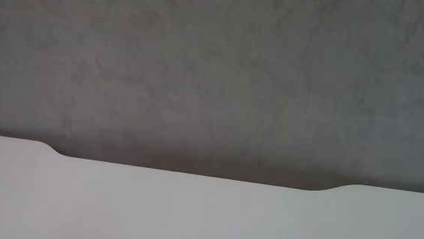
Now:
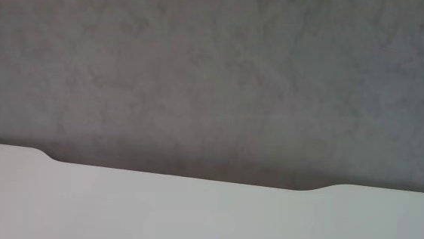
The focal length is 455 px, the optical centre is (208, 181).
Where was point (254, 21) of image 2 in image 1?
[268, 17]
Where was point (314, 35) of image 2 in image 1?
[330, 32]
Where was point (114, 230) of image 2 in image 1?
[121, 229]
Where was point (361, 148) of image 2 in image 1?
[374, 149]
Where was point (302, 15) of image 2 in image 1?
[319, 12]
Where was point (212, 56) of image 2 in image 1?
[223, 52]
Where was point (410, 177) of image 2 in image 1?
out of view
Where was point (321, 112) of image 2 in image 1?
[334, 111]
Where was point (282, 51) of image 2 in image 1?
[296, 48]
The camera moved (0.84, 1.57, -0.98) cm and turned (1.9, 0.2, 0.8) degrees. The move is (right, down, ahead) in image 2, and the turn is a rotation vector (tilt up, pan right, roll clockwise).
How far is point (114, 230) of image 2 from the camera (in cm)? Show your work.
Same point in image 1: (121, 229)
Lens distortion: small
Without the rotation = (121, 229) rotated by (-1.9, -0.2, -0.8) degrees = (120, 246)
Parallax in y = 246 - 230 = 16 px
Pixels from centre = 246 - 181 = 65 px
Depth = (focal length · move down - pixels from centre · move ahead) / parallax = (455 · 1.57 - 65 · (-0.98)) / 16 = (714.35 - (-63.7)) / 16 = 778.05 / 16 = 48.6 cm
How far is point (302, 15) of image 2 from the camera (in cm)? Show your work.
Same point in image 1: (319, 12)
Lens distortion: small
Without the rotation = (319, 12) rotated by (-1.9, -0.2, -0.8) degrees = (314, 28)
Parallax in y = 28 - 15 = 13 px
Pixels from centre = 28 - 181 = -153 px
Depth = (focal length · move down - pixels from centre · move ahead) / parallax = (455 · 1.57 - (-153) · (-0.98)) / 13 = (714.35 - 149.94) / 13 = 564.41 / 13 = 43.4 cm
